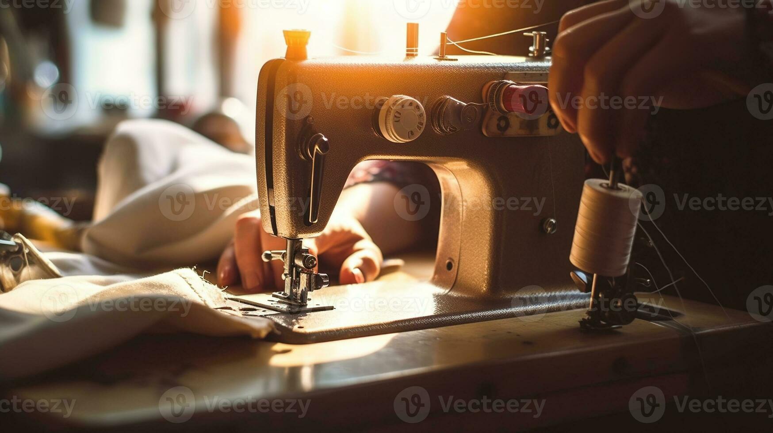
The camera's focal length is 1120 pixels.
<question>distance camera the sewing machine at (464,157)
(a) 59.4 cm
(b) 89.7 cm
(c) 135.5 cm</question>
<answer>b</answer>
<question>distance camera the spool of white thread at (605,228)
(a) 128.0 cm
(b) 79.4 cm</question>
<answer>b</answer>
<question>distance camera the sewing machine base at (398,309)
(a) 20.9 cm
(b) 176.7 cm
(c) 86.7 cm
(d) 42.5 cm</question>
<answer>c</answer>
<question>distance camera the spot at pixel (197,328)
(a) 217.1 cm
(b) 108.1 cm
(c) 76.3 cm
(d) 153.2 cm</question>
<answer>c</answer>
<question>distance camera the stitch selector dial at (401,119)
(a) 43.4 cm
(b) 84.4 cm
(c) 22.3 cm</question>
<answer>b</answer>
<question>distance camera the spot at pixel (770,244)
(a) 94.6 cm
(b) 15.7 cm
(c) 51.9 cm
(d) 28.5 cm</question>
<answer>a</answer>
